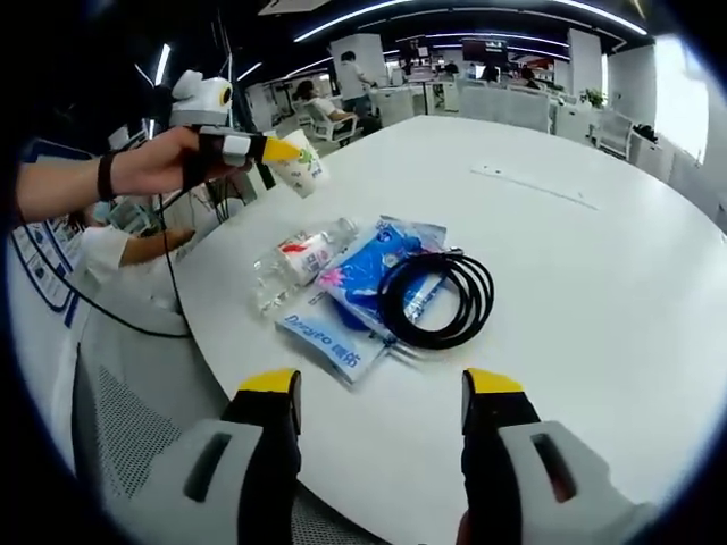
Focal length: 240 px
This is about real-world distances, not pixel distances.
1. From the spot at x=414, y=67, how far is the spot at x=332, y=161?
3345 mm.
2. How much farther into the scene does the spot at x=332, y=161 lie than the spot at x=266, y=291?
356 mm.
3. How far is the spot at x=362, y=74 from where the picture was taken?
2690 mm.
4. how far away is the spot at x=261, y=355 from the camera in this shot
236 mm.
5. Which is closer: the spot at x=517, y=304, the spot at x=410, y=175?
The spot at x=517, y=304.
6. Tell me the distance from the camera to the spot at x=414, y=67.
2597 mm.
7. In the actual world, the spot at x=410, y=175 is how far from the spot at x=266, y=291?
366 mm.
